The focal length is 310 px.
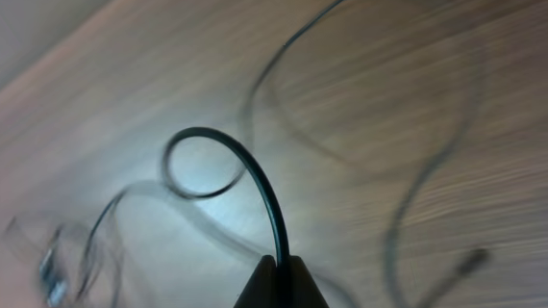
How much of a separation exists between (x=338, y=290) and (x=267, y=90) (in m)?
0.21

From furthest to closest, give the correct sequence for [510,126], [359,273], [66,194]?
[66,194] → [359,273] → [510,126]

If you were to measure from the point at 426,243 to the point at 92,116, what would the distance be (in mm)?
437

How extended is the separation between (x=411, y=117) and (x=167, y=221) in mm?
293

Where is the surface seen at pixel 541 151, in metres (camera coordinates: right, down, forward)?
(0.203, -0.002, 0.228)

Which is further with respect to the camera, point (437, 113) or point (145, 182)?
point (145, 182)

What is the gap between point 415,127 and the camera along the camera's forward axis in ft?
0.87

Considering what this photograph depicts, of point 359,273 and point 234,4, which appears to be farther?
point 234,4

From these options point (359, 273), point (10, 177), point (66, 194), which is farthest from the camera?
point (10, 177)

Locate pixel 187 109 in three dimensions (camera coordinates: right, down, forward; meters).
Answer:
(-0.100, -0.052, 0.367)

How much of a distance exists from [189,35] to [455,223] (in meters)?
0.34

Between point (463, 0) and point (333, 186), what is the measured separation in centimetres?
19.1

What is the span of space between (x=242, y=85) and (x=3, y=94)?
0.46m

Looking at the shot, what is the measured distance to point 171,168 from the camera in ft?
1.23

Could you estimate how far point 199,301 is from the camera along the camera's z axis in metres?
0.36

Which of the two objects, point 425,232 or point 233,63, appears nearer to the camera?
point 425,232

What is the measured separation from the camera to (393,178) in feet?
0.89

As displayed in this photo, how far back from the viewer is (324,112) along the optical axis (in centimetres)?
29.9

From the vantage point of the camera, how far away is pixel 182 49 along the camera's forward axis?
1.221 feet

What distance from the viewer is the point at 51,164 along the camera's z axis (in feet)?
1.55

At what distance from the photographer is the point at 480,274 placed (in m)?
0.24

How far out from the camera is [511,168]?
236 mm

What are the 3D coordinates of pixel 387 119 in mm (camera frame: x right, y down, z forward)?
(102, -30, 275)
